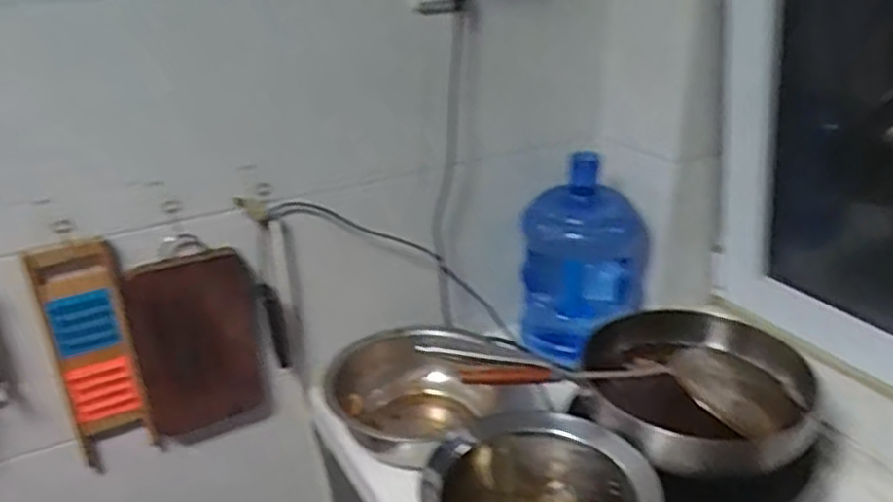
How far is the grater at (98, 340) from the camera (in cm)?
107.9
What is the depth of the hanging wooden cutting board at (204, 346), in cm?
116.0
